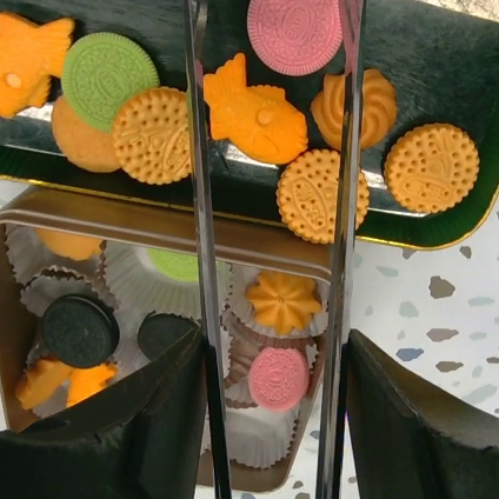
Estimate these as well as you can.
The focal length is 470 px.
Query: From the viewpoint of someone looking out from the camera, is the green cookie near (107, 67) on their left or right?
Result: left
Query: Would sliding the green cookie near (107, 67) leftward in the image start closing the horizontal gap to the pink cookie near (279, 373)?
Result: no
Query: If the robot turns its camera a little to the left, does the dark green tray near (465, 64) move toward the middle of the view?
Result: no
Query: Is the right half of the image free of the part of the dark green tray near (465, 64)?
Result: no
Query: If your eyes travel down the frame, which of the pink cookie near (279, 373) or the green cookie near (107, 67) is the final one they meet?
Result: the pink cookie
